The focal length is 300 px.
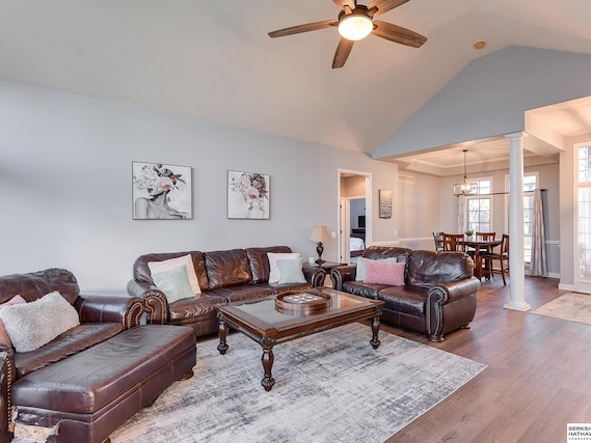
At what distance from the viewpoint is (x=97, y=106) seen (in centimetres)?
370

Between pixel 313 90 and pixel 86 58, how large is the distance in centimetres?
273

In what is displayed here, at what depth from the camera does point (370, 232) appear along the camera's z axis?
644cm

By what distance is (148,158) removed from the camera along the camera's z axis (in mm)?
4014

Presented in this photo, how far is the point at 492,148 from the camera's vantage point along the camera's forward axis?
6361 mm

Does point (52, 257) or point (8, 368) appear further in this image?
point (52, 257)

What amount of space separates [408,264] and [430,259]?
315 mm

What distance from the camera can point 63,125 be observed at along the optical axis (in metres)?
3.52

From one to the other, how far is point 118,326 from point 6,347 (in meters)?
0.79

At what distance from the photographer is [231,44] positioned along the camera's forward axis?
3.51 metres

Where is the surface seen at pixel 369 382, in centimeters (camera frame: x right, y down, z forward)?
(61, 132, 246)

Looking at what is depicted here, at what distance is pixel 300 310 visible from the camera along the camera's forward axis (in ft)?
9.27

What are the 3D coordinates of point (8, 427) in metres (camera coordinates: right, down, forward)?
(-1.62, 1.18, 1.80)

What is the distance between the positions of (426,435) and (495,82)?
4.97 m

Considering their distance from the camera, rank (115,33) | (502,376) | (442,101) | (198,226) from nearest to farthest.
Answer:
(502,376) → (115,33) → (198,226) → (442,101)

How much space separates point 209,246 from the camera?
14.8 ft

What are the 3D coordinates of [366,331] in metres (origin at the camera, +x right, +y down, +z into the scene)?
(0.86, 1.32, 3.59)

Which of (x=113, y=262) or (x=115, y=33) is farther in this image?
(x=113, y=262)

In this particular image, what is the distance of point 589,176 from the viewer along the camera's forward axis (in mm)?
5290

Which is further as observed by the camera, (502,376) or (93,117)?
(93,117)

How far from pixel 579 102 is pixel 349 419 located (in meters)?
4.85

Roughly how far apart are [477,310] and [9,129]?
620 centimetres

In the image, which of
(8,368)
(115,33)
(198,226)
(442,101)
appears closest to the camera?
(8,368)
